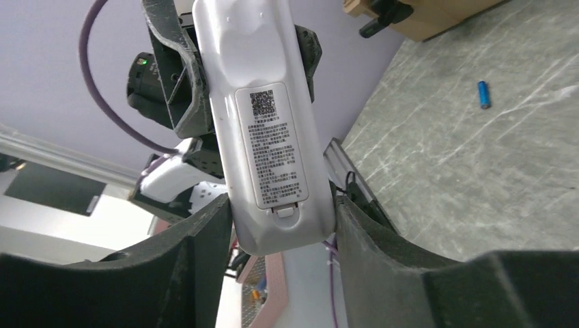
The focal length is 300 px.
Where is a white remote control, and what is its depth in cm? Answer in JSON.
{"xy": [270, 149], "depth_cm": 13.5}
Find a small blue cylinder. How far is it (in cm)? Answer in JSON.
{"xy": [483, 87], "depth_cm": 40.9}
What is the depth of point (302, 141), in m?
0.136
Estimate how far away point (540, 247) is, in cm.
28.9
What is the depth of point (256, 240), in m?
0.134
